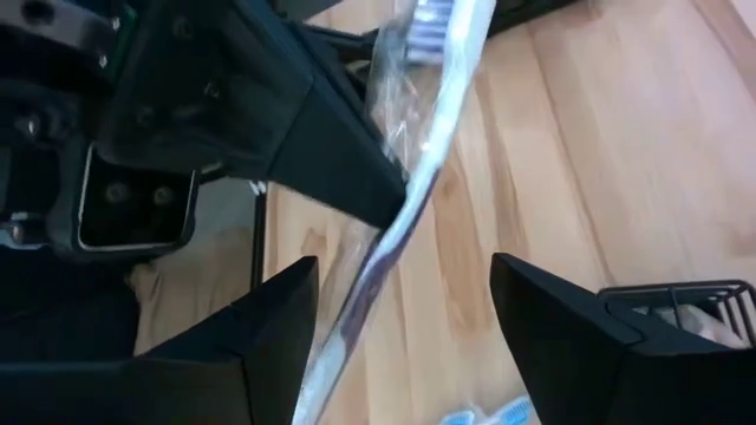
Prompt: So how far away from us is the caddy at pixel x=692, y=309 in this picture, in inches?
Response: Depth: 10.6 inches.

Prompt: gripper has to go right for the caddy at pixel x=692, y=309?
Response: yes

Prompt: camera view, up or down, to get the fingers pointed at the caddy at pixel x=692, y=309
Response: Move down in the image.

